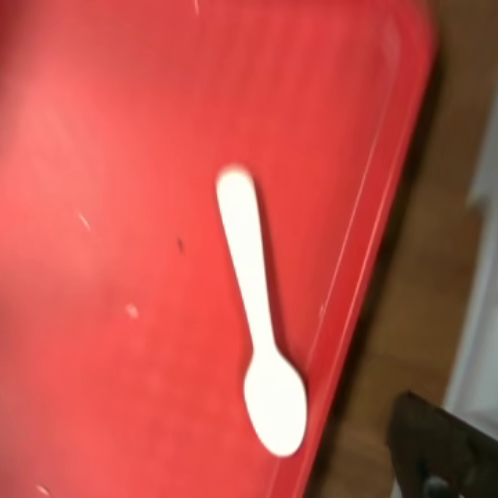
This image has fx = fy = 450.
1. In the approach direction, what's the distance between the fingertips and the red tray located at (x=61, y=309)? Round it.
18cm.
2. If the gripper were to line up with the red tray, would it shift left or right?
Left.
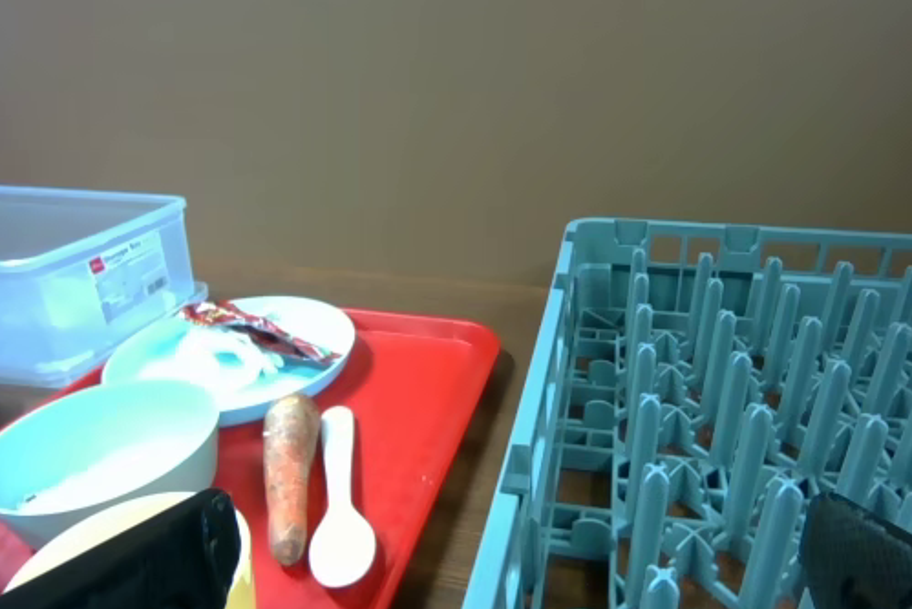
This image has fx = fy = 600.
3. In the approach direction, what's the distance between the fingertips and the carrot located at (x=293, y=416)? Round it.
24cm.
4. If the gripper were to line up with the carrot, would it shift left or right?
Left.
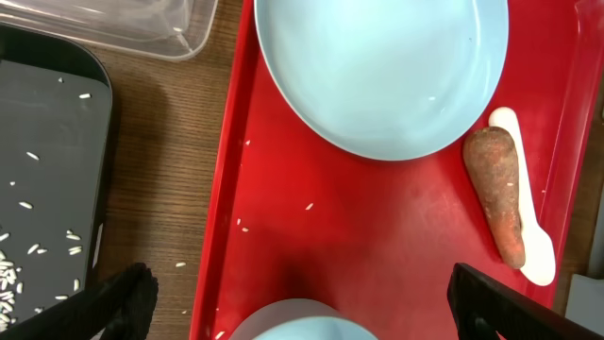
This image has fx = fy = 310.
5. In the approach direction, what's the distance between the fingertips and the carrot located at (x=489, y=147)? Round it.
13cm.
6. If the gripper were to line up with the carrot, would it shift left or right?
Right.
